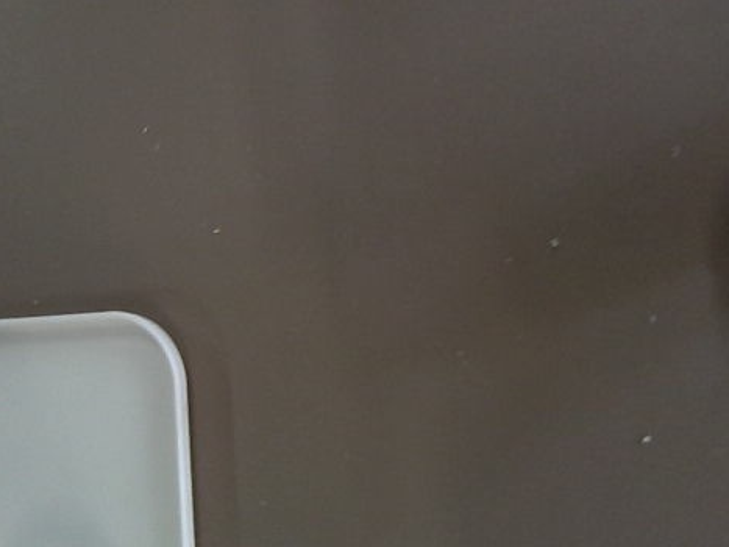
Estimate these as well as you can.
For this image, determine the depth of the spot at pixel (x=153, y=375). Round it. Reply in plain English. From the viewpoint of this photo, the spot at pixel (x=153, y=375) is 34 centimeters away.
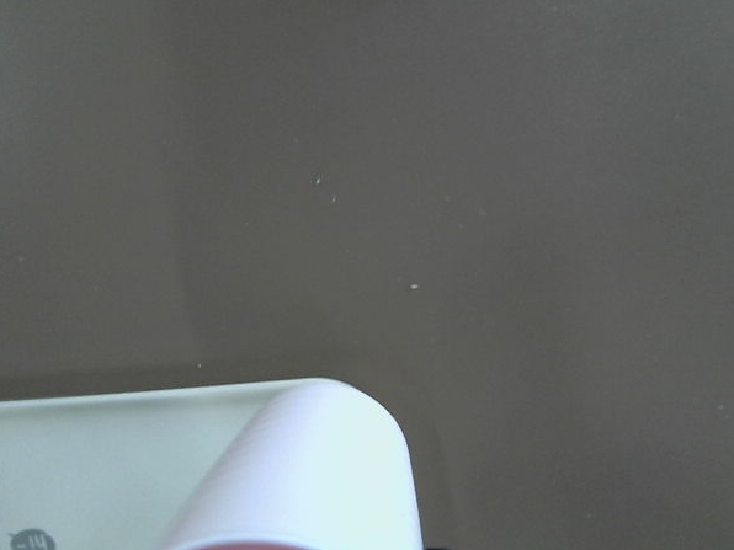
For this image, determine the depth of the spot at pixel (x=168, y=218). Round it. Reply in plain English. From the viewpoint of this photo, the spot at pixel (x=168, y=218) is 26 centimeters away.
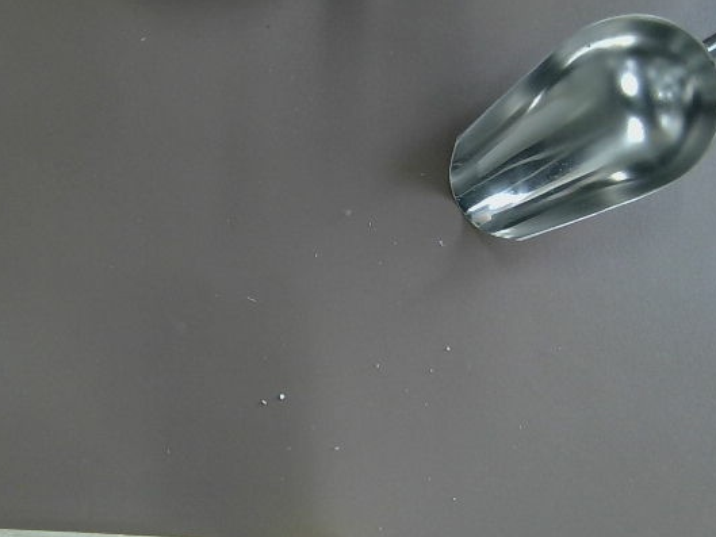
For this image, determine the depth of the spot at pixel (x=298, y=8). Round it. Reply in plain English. From the viewpoint of this photo, the spot at pixel (x=298, y=8) is 39 centimeters away.
